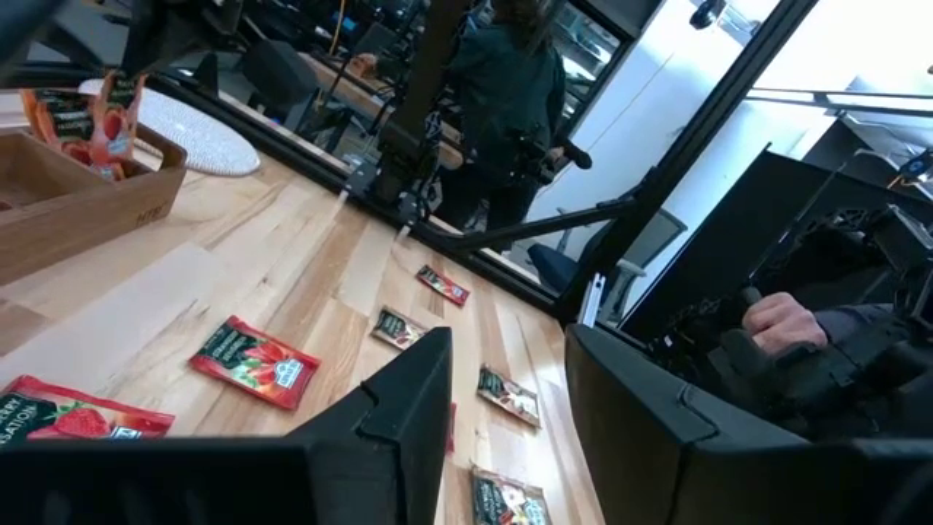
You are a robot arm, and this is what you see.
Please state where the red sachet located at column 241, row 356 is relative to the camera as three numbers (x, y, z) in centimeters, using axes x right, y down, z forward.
(-16.0, 6.2, 32.9)
